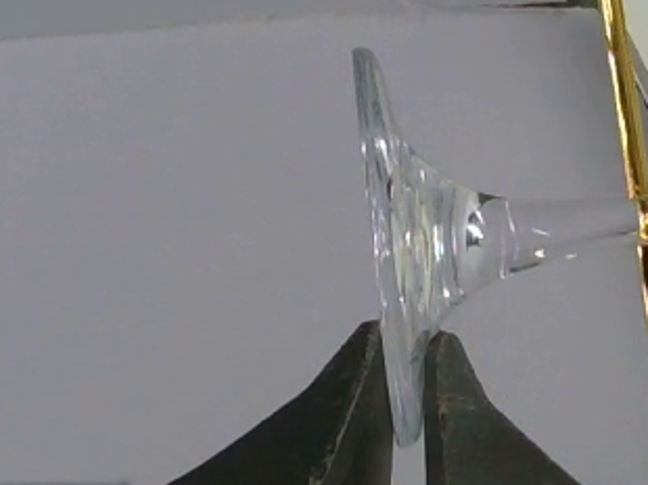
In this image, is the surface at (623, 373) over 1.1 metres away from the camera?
no
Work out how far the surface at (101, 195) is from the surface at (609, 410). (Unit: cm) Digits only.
34.0
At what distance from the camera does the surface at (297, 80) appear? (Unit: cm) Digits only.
58.9
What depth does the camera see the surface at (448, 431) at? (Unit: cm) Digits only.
9.2
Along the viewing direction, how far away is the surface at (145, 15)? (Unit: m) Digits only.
0.584
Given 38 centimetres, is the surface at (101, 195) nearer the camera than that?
no
